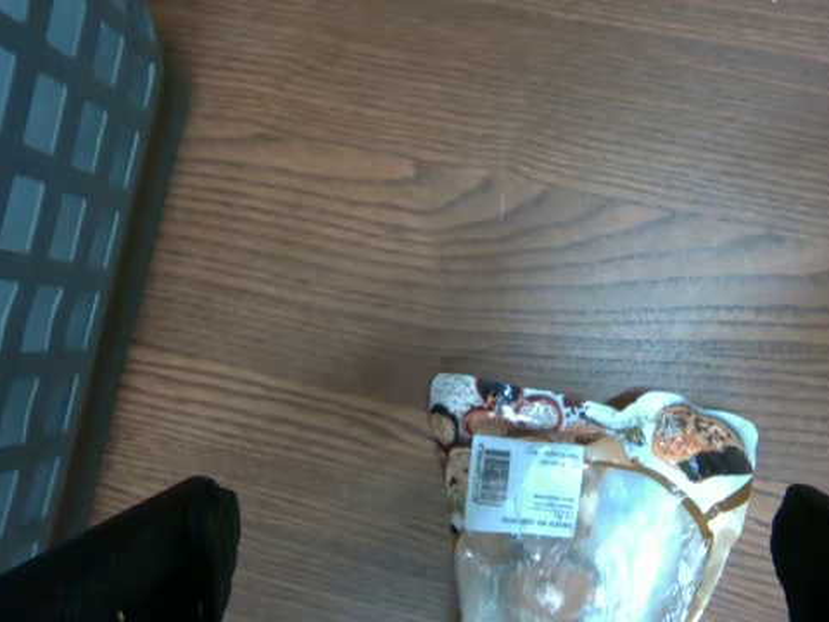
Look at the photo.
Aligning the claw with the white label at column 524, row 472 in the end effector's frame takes 11 millimetres right and 96 millimetres down.
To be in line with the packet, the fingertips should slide 43 millimetres right.
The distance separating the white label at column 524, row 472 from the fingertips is 152 millimetres.
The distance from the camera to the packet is 246 millimetres.
